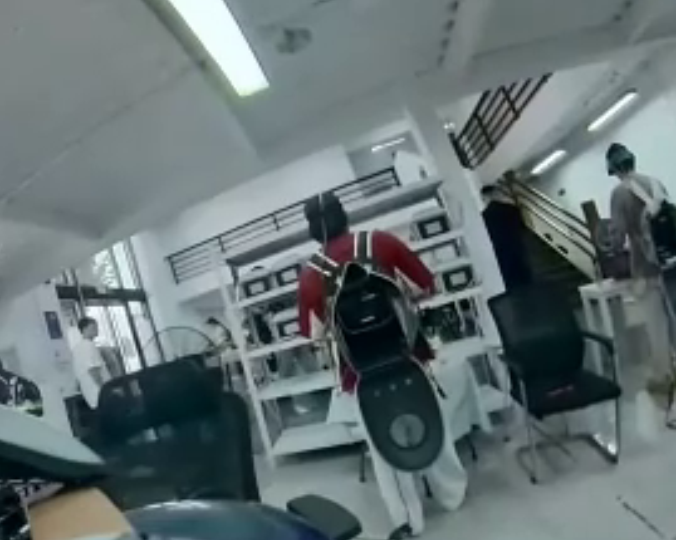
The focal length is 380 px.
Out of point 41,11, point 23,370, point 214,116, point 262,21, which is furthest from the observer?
point 23,370

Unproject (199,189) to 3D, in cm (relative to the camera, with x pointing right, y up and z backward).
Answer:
(-126.8, 82.2, -358.9)

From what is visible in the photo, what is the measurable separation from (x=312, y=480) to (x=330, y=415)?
587mm

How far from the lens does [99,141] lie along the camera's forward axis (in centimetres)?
241.2

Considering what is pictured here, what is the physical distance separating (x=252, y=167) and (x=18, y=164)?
2.088m

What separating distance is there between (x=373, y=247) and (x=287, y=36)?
1.181 meters

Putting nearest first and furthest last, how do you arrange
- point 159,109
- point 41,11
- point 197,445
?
point 197,445, point 41,11, point 159,109

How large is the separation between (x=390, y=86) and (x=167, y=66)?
84.11 inches

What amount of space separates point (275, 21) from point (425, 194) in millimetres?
1792

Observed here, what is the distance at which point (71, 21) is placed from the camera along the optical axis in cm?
145.4

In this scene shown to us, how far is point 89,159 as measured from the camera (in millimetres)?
2522

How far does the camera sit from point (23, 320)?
3727 mm

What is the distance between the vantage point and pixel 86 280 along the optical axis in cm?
414.2

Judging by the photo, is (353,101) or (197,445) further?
(353,101)

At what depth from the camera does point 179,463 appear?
2.888 ft

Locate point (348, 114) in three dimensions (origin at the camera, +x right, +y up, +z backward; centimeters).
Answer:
(15.2, 140.0, -365.1)

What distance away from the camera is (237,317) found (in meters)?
3.093

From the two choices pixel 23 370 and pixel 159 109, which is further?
pixel 23 370

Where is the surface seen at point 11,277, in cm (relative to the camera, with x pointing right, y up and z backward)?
(-380.9, 9.3, -344.3)

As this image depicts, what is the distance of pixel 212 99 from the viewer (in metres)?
2.551

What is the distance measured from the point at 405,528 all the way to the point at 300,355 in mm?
2210

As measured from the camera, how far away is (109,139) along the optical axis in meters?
2.450
